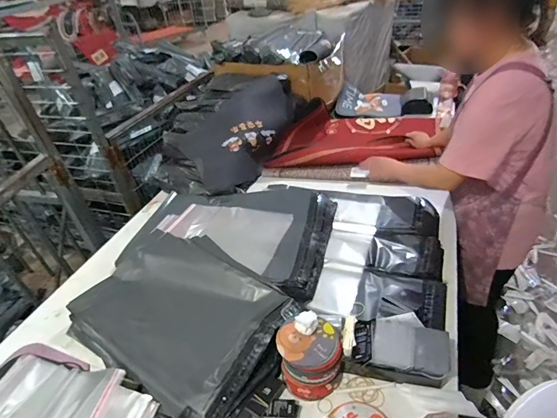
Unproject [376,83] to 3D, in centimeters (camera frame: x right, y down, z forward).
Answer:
(73.2, -93.8, 268.1)

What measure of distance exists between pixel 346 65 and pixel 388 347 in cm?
185.0

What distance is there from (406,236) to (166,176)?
1.046m

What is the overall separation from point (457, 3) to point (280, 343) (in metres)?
1.019

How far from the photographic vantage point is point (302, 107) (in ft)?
6.213

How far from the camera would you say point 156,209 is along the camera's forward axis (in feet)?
4.895

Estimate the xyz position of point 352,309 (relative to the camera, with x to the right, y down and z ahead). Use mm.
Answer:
(204, 278, 968)

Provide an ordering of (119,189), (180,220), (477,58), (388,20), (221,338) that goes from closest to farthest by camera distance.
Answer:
(221,338)
(477,58)
(180,220)
(119,189)
(388,20)

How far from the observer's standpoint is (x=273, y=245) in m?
1.138

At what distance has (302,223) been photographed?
1190mm

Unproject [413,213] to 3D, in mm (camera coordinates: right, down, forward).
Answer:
(451, 15, 1183)

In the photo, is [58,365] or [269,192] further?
[269,192]

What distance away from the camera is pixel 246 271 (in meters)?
1.044

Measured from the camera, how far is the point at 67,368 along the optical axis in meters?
0.922

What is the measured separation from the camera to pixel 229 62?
1.954m

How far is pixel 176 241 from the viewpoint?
3.853 feet

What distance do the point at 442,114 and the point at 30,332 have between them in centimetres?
201.5

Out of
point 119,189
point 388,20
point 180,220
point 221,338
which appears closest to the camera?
point 221,338

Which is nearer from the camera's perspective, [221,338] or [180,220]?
[221,338]

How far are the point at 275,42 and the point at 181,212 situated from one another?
3.665 ft

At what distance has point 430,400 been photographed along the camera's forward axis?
0.745 m

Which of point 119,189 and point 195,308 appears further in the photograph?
point 119,189

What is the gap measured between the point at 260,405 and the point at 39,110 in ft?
7.362
